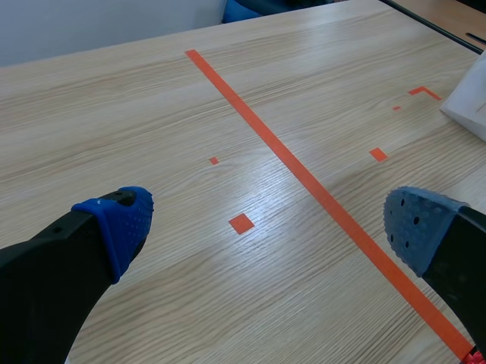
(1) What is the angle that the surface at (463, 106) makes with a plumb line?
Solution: 17°
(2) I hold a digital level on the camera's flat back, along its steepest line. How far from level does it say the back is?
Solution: 35°
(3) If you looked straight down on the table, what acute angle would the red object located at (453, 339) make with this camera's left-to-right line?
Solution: 56°
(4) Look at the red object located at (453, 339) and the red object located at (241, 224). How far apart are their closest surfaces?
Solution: 76 mm
